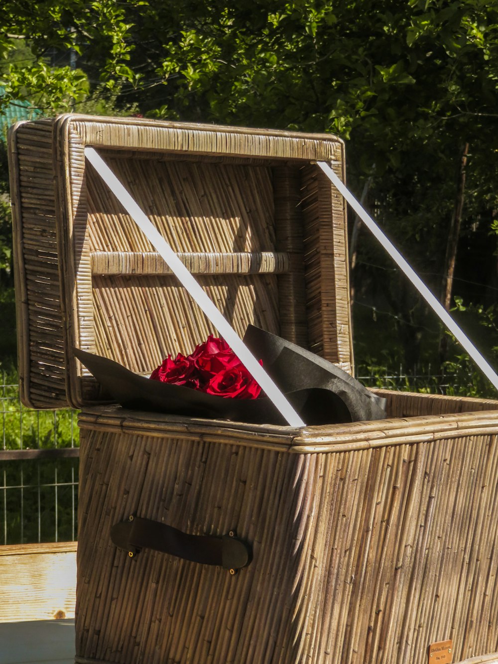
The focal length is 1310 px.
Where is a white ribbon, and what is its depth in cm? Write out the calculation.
Location: (194, 289)
Endpoints: (87, 147), (298, 424)
Size in the image = √((298 - 87)² + (424 - 147)²) = 348 px
Physical size ≈ 57.1 cm
Distance from the camera = focal length · physical size / size in the image = 1310 · 57.1 / 348 = 214.9 cm
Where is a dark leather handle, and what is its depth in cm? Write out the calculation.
Location: (181, 543)
Endpoints: (111, 530), (250, 558)
Size in the image = √((250 - 111)² + (558 - 530)²) = 142 px
Physical size ≈ 21.9 cm
Distance from the camera = focal length · physical size / size in the image = 1310 · 21.9 / 142 = 202.0 cm
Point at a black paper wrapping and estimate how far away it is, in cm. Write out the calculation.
Location: (281, 365)
Endpoints: (100, 384), (384, 400)
Size in the image = √((384 - 100)² + (400 - 384)²) = 284 px
Physical size ≈ 46.6 cm
Distance from the camera = focal length · physical size / size in the image = 1310 · 46.6 / 284 = 215.0 cm
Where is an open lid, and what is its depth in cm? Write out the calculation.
Location: (200, 215)
Endpoints: (17, 263), (344, 223)
Size in the image = √((344 - 17)² + (263 - 223)²) = 329 px
Physical size ≈ 63.5 cm
Distance from the camera = focal length · physical size / size in the image = 1310 · 63.5 / 329 = 252.8 cm
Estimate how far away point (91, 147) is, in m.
2.278
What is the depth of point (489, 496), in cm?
216.6
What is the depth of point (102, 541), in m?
2.189
